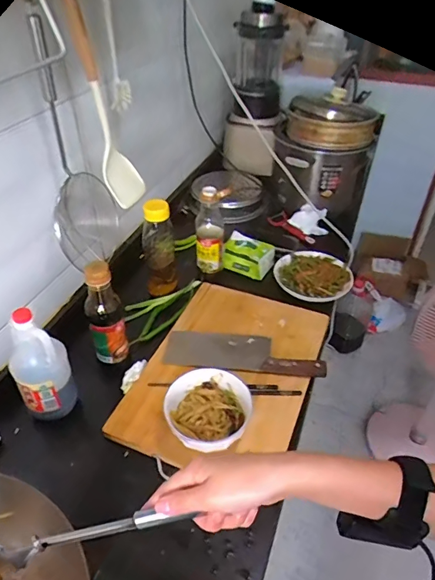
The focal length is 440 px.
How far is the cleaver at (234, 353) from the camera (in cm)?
83.3
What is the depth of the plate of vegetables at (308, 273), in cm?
100.3
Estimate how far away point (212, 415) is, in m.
0.670
